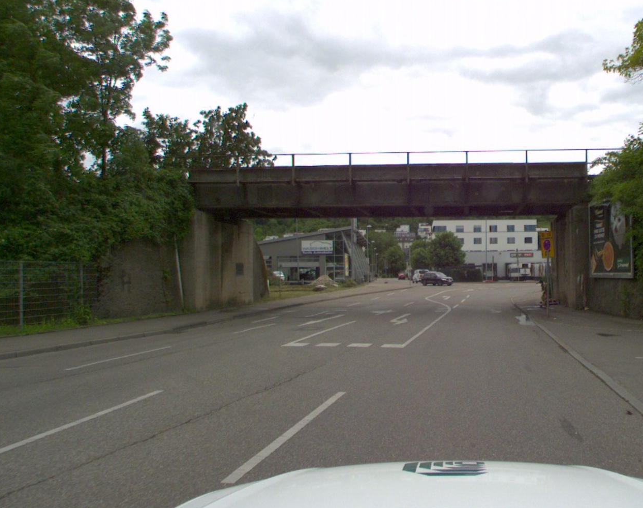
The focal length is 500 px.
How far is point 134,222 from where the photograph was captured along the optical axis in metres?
20.2

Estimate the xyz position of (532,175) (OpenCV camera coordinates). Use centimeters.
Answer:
(895, -330, 1986)

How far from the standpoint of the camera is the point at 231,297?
26.2m

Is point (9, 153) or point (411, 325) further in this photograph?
point (9, 153)

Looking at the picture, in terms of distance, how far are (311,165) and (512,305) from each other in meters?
12.7

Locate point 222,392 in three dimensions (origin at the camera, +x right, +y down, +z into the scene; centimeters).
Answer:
(-124, 185, 717)

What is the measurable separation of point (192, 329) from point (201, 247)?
5.68m

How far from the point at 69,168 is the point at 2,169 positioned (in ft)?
7.61

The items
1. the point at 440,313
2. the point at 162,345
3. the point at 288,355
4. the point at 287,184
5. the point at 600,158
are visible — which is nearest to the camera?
the point at 288,355

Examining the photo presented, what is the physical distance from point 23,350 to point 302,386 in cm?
885

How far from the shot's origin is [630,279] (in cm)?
1399

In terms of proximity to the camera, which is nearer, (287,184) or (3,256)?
(3,256)

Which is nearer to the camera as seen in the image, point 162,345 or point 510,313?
point 162,345

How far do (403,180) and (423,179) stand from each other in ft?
2.97

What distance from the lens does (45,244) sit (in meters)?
18.8

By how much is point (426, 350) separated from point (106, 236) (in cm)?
1349

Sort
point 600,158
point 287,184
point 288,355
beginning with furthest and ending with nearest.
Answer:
point 287,184 > point 600,158 > point 288,355

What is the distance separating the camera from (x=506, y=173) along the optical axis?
20.2 metres

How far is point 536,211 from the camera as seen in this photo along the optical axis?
76.7 feet

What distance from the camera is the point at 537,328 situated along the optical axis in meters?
13.9

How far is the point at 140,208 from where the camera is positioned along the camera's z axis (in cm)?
2133

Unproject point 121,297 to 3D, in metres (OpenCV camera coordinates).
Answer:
(-6.80, 1.56, 20.04)

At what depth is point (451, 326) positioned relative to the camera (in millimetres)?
14710
